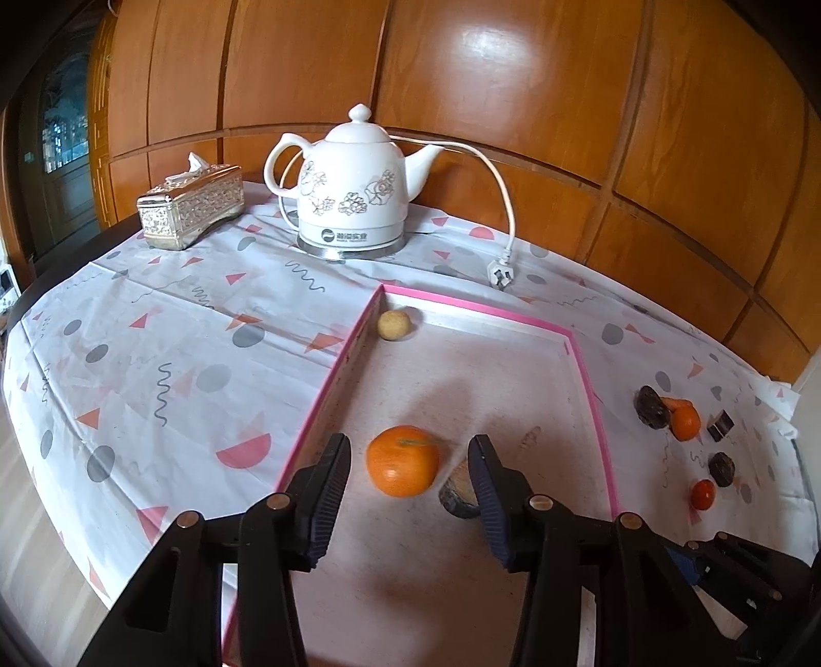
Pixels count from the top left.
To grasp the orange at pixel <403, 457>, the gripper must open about 38 mm.
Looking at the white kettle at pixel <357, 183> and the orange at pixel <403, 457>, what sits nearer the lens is the orange.
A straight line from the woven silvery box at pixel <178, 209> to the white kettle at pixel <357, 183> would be 279 mm long.
